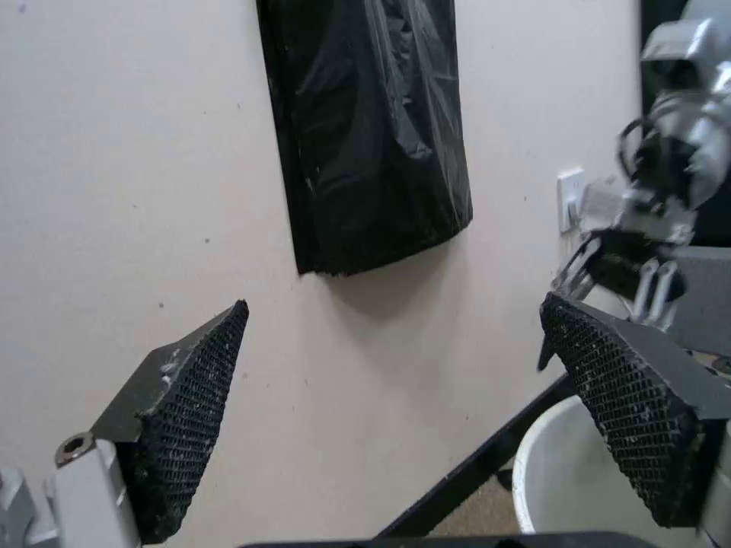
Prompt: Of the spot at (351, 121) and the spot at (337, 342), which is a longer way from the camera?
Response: The spot at (337, 342)

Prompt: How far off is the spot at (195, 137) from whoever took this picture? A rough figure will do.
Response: Roughly 43 centimetres

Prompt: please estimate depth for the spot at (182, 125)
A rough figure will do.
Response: Roughly 42 centimetres

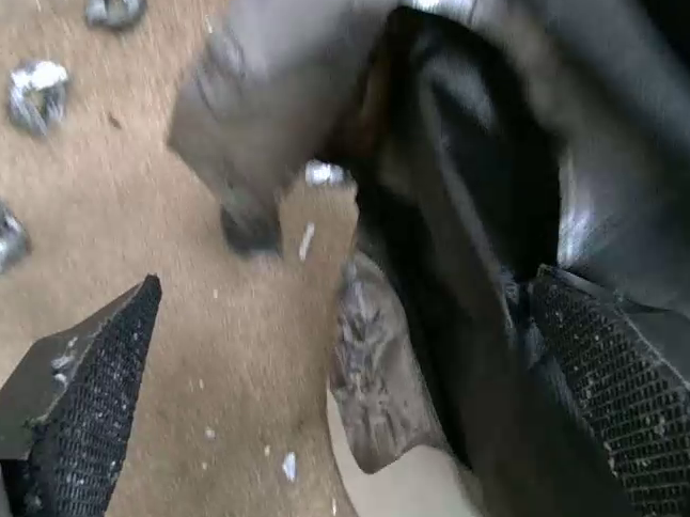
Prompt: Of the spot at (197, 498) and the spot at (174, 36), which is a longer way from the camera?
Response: The spot at (174, 36)

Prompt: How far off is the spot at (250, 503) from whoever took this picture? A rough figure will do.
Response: Roughly 37 centimetres

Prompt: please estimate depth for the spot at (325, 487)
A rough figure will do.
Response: Roughly 38 centimetres

